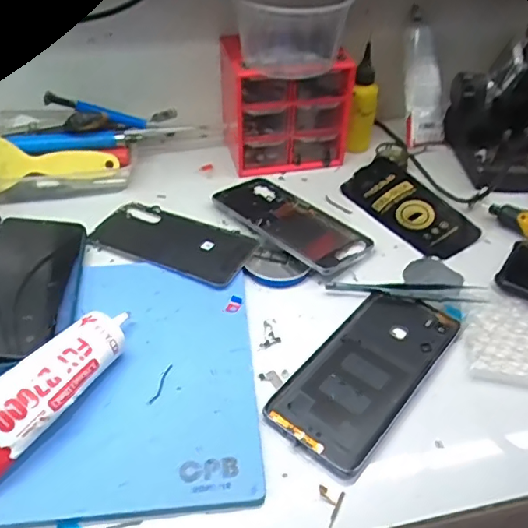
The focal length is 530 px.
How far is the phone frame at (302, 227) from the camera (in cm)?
52.8
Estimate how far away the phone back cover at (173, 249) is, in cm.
50.4
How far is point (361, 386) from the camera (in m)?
0.399
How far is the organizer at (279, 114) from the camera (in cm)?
60.1
